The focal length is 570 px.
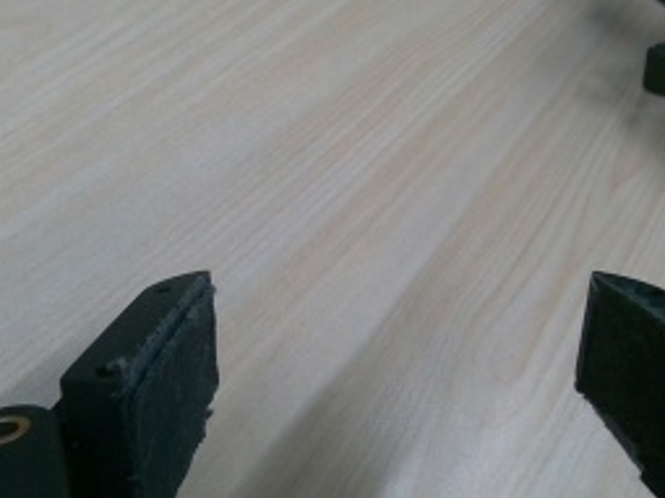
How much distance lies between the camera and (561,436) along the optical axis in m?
0.149

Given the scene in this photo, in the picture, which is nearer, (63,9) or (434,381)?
(434,381)

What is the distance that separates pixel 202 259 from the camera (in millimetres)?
142

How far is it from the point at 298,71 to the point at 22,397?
128 mm

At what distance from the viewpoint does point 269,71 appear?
0.609 feet

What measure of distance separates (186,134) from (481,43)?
5.38 inches

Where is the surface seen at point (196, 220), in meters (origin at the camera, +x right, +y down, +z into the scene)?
(-0.035, -0.007, 0.148)

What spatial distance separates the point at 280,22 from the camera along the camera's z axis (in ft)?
0.658

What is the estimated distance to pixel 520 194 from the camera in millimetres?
193

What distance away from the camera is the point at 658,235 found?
207 millimetres

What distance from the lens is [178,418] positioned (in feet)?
0.269

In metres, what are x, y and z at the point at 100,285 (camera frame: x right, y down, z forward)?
(-0.053, 0.008, 0.131)

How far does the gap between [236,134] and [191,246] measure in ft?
0.134

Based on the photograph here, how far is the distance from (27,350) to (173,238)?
0.042m

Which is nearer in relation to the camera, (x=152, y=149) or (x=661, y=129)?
(x=152, y=149)

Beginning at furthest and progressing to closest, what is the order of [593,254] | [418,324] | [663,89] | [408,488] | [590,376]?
[663,89], [593,254], [418,324], [408,488], [590,376]

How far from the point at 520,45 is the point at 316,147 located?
0.403ft

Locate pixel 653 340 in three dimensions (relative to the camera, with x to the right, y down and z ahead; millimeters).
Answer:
(46, 13, 78)

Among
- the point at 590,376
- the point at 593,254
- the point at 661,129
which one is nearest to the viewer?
the point at 590,376

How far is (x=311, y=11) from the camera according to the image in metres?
0.209

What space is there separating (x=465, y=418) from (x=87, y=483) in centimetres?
9.9

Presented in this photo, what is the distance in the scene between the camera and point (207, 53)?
0.594 ft
